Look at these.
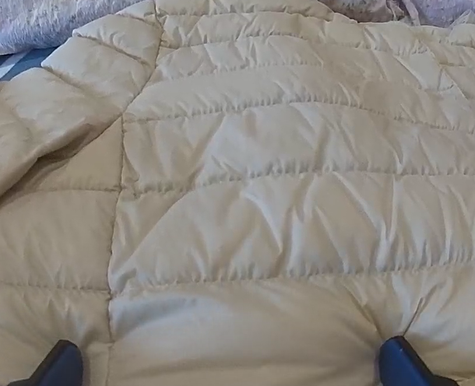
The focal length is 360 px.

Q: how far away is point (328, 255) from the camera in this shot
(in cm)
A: 10.6 centimetres
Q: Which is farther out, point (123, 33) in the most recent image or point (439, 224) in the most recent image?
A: point (123, 33) in the most recent image
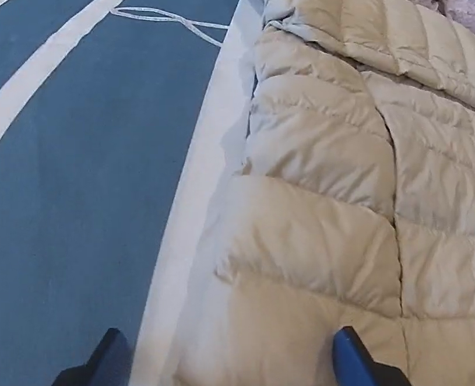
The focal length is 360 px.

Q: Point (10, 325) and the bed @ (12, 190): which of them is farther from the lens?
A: the bed @ (12, 190)
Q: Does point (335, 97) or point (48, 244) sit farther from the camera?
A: point (335, 97)
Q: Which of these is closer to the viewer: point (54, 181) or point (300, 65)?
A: point (54, 181)
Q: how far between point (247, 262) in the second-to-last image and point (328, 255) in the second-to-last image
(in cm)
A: 2.5 centimetres
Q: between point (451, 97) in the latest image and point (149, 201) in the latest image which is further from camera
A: point (451, 97) in the latest image
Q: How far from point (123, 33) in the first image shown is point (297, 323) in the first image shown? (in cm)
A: 23.1 centimetres
